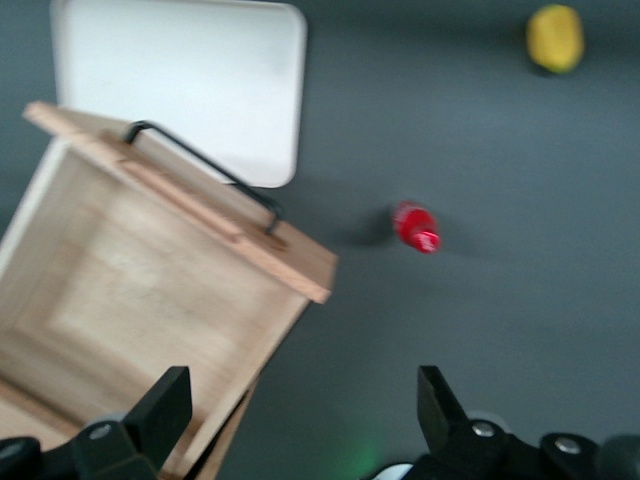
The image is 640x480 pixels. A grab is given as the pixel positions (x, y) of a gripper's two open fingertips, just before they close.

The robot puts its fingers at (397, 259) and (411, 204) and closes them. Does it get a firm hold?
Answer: No

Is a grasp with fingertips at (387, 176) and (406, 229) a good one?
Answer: No

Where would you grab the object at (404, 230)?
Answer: [[388, 237], [451, 221]]

